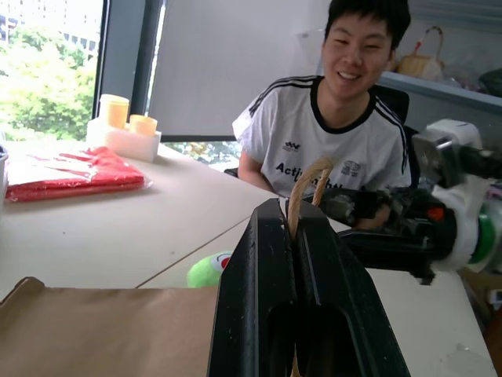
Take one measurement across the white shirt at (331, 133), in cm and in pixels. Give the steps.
True size ≈ 46.4 cm
Endpoints: (239, 140), (402, 129)
Size in pixels = sqrt((402 - 239)^2 + (140 - 129)^2) = 163 px
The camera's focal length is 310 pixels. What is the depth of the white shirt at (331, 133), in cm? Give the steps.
Distance = focal length * true size / size in pixels = 310 * 46.4 / 163 = 88.2 cm
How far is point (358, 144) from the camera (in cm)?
85.5
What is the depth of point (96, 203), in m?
0.47
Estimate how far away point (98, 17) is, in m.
0.95
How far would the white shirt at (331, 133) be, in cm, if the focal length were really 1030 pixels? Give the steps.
Distance = focal length * true size / size in pixels = 1030 * 46.4 / 163 = 293.2 cm
